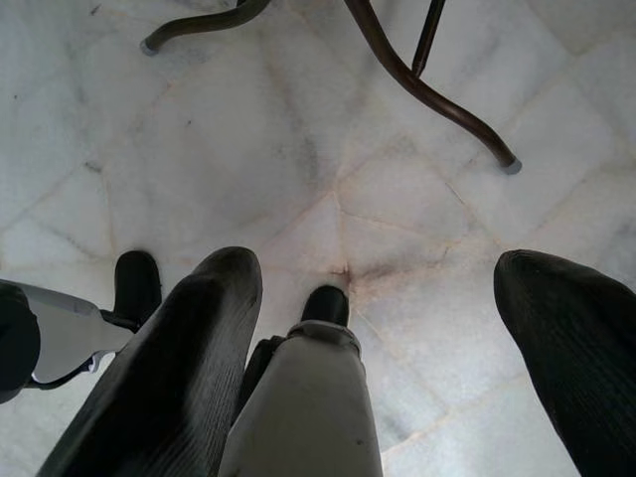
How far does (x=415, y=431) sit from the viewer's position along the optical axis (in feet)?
2.040

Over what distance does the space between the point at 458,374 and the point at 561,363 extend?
60.8cm

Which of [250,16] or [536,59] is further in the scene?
[536,59]

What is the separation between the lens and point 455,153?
0.643 meters

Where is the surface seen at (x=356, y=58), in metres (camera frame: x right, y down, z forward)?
(0.061, -0.290, 0.658)

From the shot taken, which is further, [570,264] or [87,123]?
[87,123]

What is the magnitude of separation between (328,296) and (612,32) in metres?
0.615

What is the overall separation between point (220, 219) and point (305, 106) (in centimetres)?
23.1

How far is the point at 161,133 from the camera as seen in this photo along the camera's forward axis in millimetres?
667

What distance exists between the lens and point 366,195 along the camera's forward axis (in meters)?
0.644

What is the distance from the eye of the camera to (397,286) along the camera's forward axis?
633mm

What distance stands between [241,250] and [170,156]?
627 millimetres

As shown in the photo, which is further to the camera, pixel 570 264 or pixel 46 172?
pixel 46 172

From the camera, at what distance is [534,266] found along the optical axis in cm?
8.4

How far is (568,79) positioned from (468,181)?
229mm

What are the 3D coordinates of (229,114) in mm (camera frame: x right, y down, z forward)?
(-149, -198, 663)

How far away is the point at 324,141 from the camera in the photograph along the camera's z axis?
652 mm

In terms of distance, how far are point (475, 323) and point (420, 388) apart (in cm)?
13.2

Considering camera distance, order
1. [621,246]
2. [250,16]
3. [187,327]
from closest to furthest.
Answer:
[187,327]
[250,16]
[621,246]

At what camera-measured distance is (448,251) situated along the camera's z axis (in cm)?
63.4

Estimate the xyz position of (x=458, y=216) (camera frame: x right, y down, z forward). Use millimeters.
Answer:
(222, -29, 637)

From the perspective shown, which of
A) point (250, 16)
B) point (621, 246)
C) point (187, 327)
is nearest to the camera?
point (187, 327)

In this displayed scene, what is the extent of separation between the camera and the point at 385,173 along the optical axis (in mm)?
645
